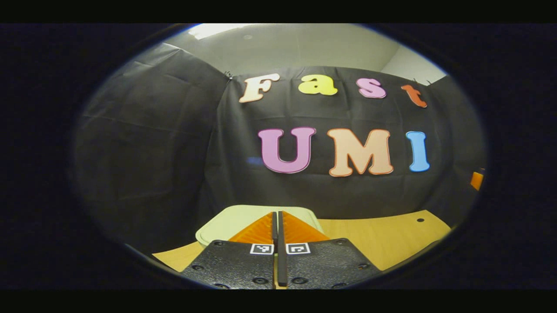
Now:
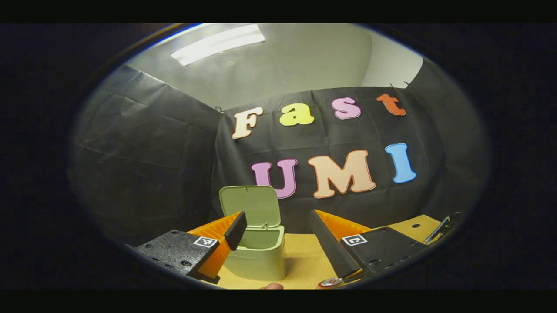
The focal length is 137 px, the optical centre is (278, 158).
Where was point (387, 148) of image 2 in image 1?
[408, 134]
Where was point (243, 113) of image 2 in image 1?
[256, 78]
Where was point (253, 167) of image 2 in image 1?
[260, 133]
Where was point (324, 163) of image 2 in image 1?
[345, 136]
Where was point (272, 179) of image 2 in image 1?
[282, 149]
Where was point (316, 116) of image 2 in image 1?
[339, 89]
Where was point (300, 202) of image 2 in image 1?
[311, 180]
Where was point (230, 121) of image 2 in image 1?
[239, 86]
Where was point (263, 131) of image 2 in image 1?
[277, 96]
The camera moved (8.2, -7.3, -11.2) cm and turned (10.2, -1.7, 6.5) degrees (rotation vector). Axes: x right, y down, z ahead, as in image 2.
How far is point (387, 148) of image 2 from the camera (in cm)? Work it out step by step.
Same point in image 1: (408, 134)
Lens distortion: too large to triangulate
Depth by eye: about 59.9 cm
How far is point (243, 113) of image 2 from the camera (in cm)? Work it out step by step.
Same point in image 1: (256, 78)
Lens distortion: too large to triangulate
Depth by eye: about 109.7 cm
